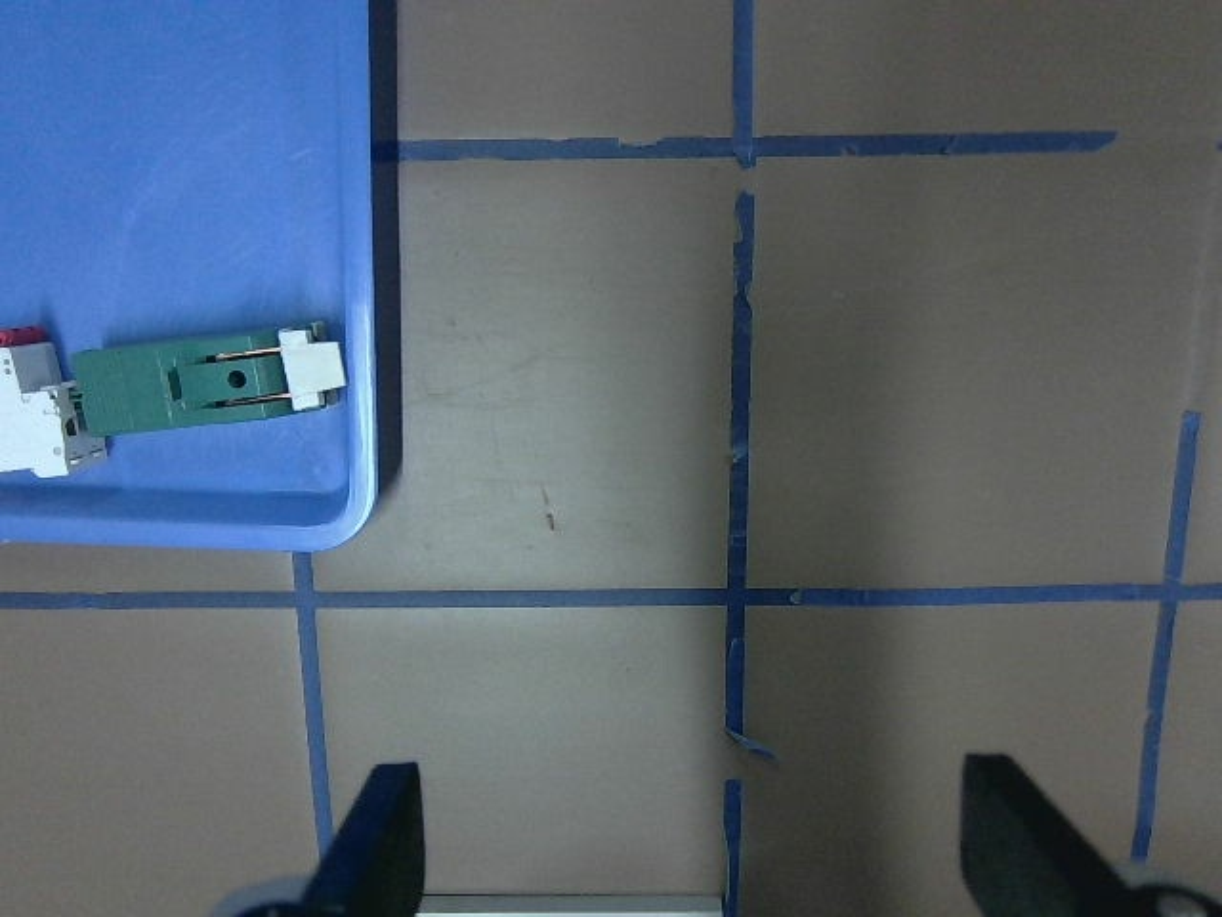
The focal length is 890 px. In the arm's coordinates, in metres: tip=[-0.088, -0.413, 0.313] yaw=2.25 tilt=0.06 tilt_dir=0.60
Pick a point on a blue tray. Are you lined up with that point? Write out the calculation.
Blue tray: at (184, 138)
Going straight down, the gripper lands at: (646, 468)
Gap right in the picture ≈ -0.229 m
Gap up in the picture ≈ 0.173 m
Picture right, in the arm's axes = (cos(yaw), sin(yaw)) = (cos(2.25), sin(2.25)) = (-0.628, 0.778)
Picture up, in the arm's axes = (-sin(yaw), cos(yaw)) = (-0.778, -0.628)
Move = gap right × picture right + gap up × picture up = -0.229 × (-0.628, 0.778) + 0.173 × (-0.778, -0.628) = (0.009, -0.287) m
New position = tip + move = (-0.088, -0.413) + (0.009, -0.287) = (-0.079, -0.700) m
Distance to move = √(0.009² + (-0.287)²) = 0.287 m
Lined up (within 0.02 m)? 0.287 ≥ 0.02, so no
